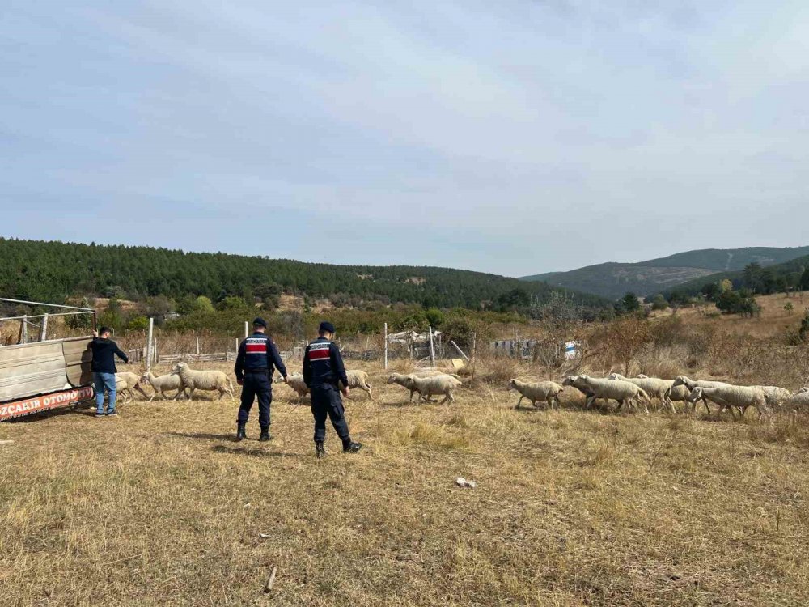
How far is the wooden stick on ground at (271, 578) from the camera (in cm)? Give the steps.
Opposite edges: (276, 566), (266, 593)
Real span ≈ 21.6 cm
Apparent span = √((276 - 266)² + (593 - 566)²) = 29 px
Focal length ≈ 540 px
Depth = focal length · real span / apparent span = 540 · 21.6 / 29 = 402.2 cm
